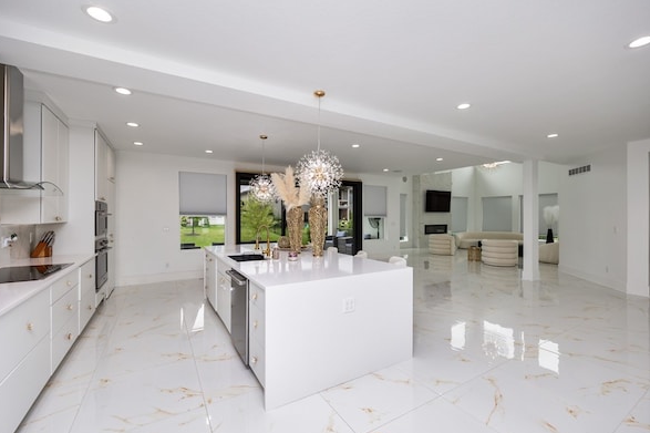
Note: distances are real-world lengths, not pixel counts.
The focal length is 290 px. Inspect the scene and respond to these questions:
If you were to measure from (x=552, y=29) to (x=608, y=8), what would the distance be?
0.27 meters

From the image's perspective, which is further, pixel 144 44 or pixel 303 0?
pixel 144 44

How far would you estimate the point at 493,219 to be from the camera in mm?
12618

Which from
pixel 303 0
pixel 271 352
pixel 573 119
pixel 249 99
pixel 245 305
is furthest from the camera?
pixel 573 119

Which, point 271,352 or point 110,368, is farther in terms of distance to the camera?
point 110,368

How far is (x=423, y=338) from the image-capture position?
3220mm

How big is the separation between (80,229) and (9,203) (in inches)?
42.5

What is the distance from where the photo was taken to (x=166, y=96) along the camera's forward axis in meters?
3.07

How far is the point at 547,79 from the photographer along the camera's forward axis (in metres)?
2.72

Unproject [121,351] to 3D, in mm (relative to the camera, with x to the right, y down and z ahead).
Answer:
(-2027, 1342, 2853)

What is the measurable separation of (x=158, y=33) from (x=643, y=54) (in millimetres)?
3660

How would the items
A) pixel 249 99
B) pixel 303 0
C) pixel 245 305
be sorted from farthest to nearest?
pixel 249 99 > pixel 245 305 > pixel 303 0

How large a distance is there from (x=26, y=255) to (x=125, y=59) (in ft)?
8.97

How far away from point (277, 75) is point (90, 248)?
335cm

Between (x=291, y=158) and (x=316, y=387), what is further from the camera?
(x=291, y=158)

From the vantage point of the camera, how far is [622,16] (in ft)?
6.10

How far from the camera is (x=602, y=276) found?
5.72 metres

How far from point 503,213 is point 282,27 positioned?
12913mm

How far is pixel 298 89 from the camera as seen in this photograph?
2941 millimetres

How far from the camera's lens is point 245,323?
95.8 inches

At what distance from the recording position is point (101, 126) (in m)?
4.03

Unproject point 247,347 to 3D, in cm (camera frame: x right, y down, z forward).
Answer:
(-66, 110, 245)

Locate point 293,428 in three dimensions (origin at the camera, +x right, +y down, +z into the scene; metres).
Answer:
(-0.20, 1.33, 1.83)
